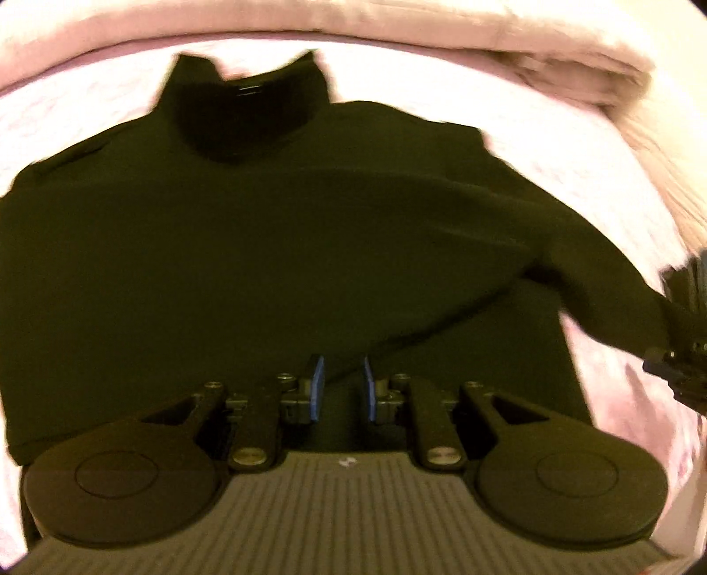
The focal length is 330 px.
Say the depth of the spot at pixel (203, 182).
The depth of the spot at pixel (203, 182) is 0.22 meters.

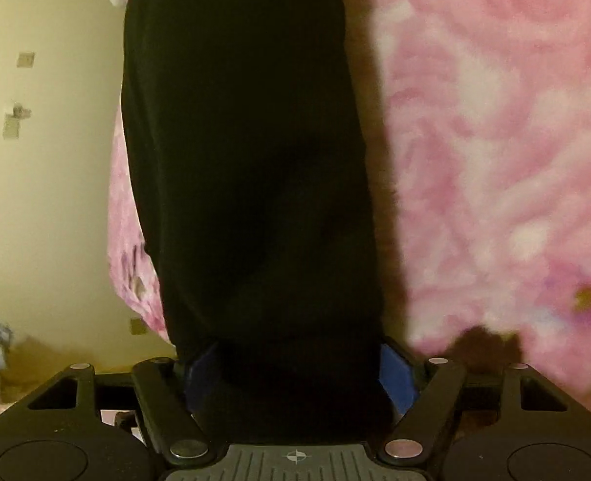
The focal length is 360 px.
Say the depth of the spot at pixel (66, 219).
The depth of the spot at pixel (66, 219) is 1.45 meters.

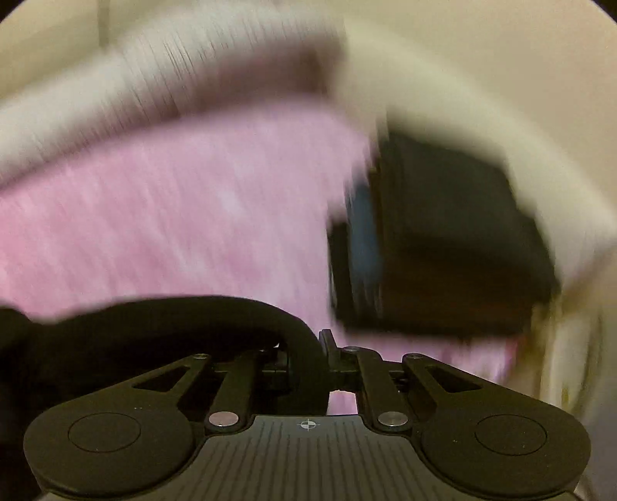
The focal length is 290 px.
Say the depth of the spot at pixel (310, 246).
The depth of the spot at pixel (310, 246) is 0.45 meters.

